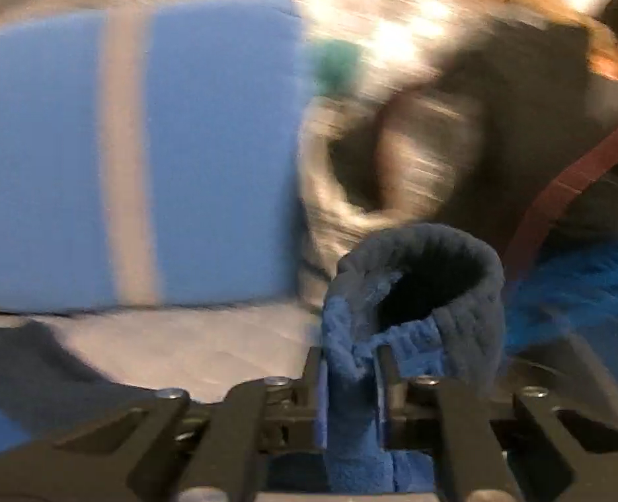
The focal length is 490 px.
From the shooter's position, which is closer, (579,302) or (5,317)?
(579,302)

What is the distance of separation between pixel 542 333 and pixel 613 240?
80 millimetres

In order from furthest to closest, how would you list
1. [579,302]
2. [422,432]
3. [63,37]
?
[63,37], [579,302], [422,432]

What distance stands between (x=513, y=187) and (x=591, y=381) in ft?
0.51

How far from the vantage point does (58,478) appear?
5.9 cm

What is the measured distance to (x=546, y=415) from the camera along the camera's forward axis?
7.3cm

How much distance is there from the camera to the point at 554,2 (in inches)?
20.16

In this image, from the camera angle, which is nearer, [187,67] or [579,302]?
[579,302]

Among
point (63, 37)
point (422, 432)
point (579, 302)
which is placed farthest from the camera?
point (63, 37)

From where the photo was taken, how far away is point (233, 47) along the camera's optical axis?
443 mm

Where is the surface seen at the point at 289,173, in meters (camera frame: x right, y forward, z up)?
(-0.019, 0.470, 0.075)

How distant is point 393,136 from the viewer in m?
0.41

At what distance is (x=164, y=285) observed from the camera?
1.585ft

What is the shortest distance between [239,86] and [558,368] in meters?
0.37

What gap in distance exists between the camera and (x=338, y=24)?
0.56 meters

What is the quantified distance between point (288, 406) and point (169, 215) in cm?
39.6

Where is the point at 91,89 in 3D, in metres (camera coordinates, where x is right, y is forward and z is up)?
(-0.216, 0.431, 0.156)

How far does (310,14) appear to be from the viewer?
0.55m

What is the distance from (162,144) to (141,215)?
7.1 cm

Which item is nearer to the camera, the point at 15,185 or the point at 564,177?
the point at 564,177

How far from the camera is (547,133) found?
35.4cm

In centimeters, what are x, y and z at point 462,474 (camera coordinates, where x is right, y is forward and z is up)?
(2.0, 6.0, -3.1)

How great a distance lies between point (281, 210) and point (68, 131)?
23.0cm
